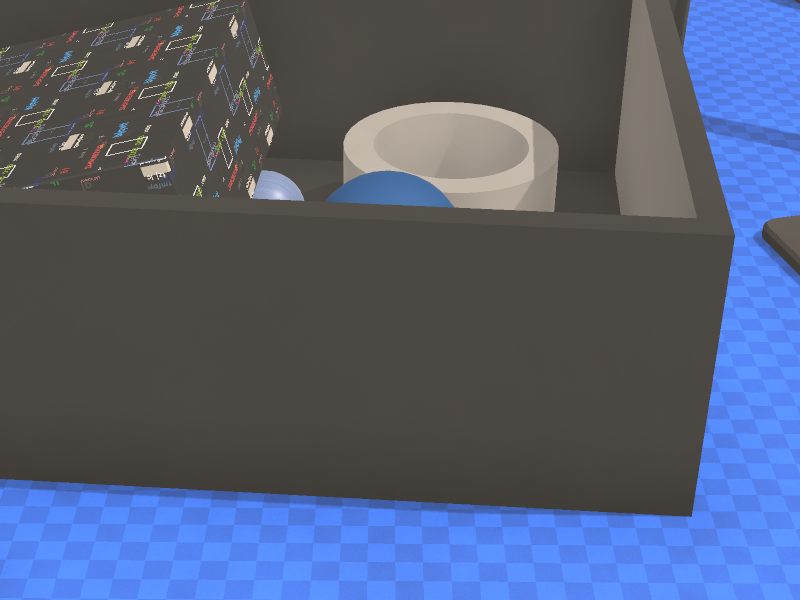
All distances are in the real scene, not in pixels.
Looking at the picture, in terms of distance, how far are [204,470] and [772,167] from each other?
1.334 ft

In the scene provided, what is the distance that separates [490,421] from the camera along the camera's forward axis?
20.55 inches

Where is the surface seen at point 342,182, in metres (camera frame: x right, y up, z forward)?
(-0.031, 0.063, 0.769)

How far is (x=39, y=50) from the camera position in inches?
28.37

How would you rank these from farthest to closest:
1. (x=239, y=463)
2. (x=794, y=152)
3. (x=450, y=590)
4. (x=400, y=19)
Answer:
(x=794, y=152) → (x=400, y=19) → (x=239, y=463) → (x=450, y=590)

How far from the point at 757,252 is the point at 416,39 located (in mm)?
207

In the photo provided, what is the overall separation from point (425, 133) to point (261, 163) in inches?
3.73

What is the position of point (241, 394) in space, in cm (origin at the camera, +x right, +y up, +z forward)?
(-5.8, -3.5, 52.3)

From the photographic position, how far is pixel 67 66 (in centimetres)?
68.5

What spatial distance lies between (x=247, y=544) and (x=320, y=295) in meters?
0.097

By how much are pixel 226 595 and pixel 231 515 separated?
43 millimetres

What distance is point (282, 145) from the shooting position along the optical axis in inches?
31.07

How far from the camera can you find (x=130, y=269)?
19.64 inches

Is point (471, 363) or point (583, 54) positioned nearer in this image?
point (471, 363)

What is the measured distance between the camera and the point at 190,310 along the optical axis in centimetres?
50.6

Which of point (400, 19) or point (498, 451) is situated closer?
point (498, 451)

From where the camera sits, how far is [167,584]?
0.502 m

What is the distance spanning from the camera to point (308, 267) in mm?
494

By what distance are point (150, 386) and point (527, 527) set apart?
14.8 cm

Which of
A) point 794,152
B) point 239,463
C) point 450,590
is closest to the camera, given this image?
point 450,590

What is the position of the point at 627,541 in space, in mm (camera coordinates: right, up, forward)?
(83, -89, 526)

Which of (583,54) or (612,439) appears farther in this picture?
(583,54)

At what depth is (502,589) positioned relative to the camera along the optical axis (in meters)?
0.503
